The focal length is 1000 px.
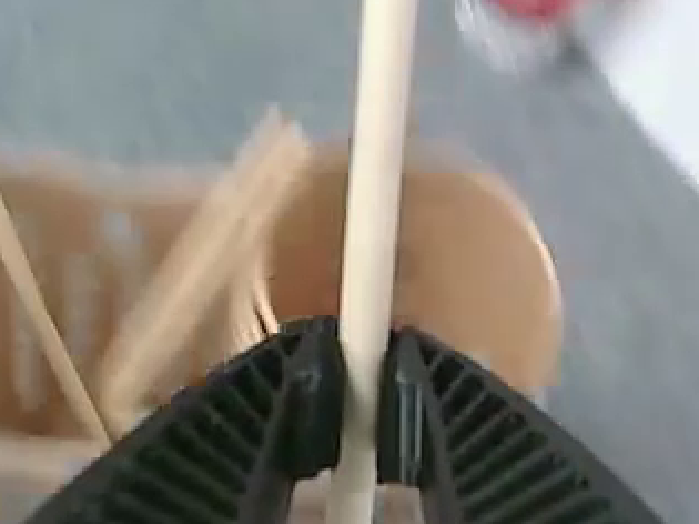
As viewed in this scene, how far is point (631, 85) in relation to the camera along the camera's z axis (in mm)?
584

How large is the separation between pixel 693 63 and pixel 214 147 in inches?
10.45

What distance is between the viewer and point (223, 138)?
50.9 centimetres

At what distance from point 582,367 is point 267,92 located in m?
0.217

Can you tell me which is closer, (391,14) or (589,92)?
(391,14)

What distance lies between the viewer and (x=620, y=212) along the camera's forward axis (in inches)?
21.52

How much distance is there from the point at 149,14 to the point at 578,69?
25.8 centimetres

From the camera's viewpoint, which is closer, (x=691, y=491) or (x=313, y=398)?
(x=313, y=398)

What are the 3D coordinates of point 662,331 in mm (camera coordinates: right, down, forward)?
(158, 35, 506)

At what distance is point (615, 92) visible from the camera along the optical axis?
600mm

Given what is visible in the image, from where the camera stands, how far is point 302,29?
569 millimetres

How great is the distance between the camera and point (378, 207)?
12.7 cm

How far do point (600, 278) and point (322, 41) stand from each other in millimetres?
205

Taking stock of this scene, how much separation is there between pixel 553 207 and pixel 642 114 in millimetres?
99

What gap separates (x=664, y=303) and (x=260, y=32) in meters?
0.265

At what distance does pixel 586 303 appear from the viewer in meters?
0.506

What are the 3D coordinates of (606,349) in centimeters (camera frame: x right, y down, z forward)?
(12.6, 4.3, 49.2)

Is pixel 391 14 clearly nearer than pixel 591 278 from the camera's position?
Yes

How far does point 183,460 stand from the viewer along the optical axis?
10.2 cm

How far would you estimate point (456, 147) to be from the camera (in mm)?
547

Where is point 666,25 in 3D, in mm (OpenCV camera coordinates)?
(178, -132, 545)
